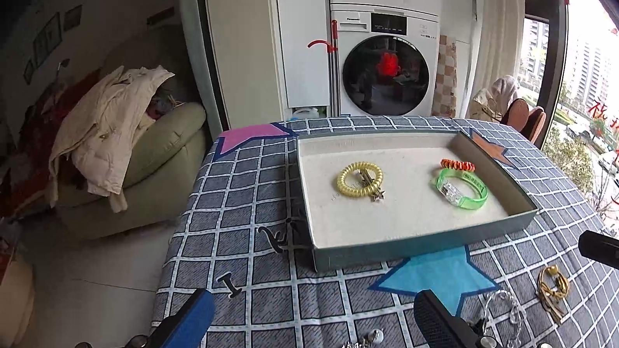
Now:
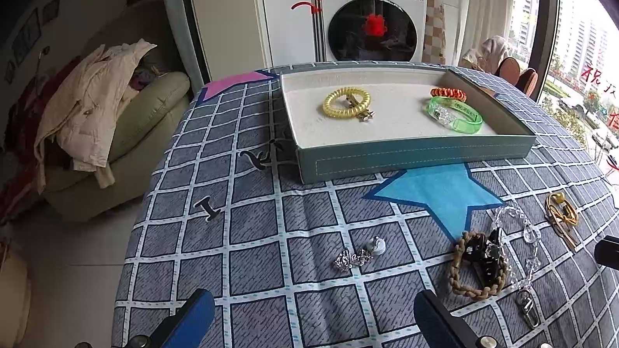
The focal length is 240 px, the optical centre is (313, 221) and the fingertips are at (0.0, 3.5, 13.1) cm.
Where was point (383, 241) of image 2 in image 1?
[381, 333]
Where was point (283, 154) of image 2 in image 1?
[298, 238]
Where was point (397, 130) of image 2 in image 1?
[405, 212]
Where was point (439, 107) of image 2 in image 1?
[447, 183]
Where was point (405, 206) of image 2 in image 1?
[404, 297]
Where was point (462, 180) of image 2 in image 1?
[460, 265]
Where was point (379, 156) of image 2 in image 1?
[386, 252]
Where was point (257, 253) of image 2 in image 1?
[275, 335]
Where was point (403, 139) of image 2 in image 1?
[407, 237]
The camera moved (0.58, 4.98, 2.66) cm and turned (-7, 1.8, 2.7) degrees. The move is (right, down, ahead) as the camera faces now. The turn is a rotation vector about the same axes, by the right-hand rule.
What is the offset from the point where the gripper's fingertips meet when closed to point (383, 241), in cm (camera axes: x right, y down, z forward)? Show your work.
Same point in image 1: (381, 333)
Lens distortion: too large to triangulate
Estimated depth ~ 15.0 cm
Right of the camera = (x - centre x) * depth / focal length = (383 - 313) * 15.0 / 240 = 4.4 cm
Down from the camera = (y - centre y) * depth / focal length = (241 - 221) * 15.0 / 240 = 1.2 cm
Offset = (right, down, depth) - fingertips = (4.4, 1.2, 15.0) - (0.0, 3.5, 13.1) = (4.4, -2.3, 1.9) cm
If I closed now, would that point be between the fingertips? no
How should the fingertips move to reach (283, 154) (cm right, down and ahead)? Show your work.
Same point in image 1: (298, 238)
Lens distortion: small
With the camera's turn undone = (298, 238) rotated by (7, -1.8, -2.7) degrees = (291, 210)
Disparity in y = 210 - 154 = 56 px
Pixels from centre = 210 - 221 = -11 px
Depth = (focal length * move down - pixels from centre * move ahead) / disparity = (240 * 4.98 - (-11) * 2.66) / 56 = (1195.2 - (-29.26)) / 56 = 1224.46 / 56 = 21.9 cm
Right of the camera ~ -2.9 cm
Down from the camera ~ -6.3 cm
Offset = (right, down, depth) - fingertips = (-2.9, -6.3, 21.9) - (0.0, 3.5, 13.1) = (-2.9, -9.8, 8.8) cm
If I closed now, would that point be between the fingertips? no
